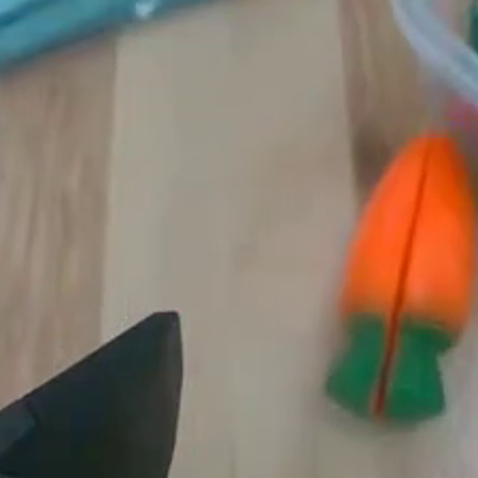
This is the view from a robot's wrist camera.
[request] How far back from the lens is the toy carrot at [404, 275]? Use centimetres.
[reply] 19.4 cm
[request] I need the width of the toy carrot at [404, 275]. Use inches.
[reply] 1.4 in
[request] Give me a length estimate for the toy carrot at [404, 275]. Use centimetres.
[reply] 9.0 cm
